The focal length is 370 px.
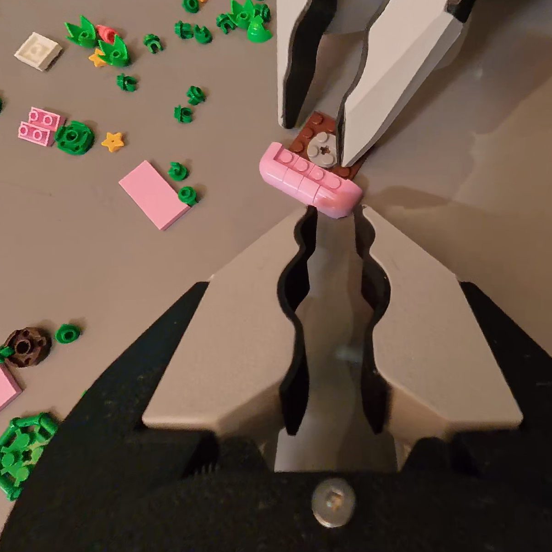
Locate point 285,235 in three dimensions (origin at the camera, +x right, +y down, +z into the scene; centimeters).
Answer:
(0.4, -1.3, 11.4)

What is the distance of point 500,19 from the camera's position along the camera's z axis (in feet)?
0.508

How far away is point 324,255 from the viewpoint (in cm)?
15.5

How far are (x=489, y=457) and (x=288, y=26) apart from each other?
0.149m

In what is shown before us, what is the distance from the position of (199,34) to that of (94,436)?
18.5cm

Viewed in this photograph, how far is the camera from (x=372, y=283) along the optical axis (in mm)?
103

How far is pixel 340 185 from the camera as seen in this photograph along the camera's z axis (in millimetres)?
149

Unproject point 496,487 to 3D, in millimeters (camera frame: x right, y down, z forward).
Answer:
(32, 30, 49)

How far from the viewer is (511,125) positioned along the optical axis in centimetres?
14.5

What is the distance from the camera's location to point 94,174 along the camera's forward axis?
7.36 inches

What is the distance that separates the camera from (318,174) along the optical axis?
15.3cm

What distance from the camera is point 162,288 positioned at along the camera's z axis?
169 mm

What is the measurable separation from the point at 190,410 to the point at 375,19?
0.406ft

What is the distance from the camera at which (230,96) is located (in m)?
0.179

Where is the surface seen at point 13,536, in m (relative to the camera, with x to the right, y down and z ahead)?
(-0.034, 0.035, 0.060)
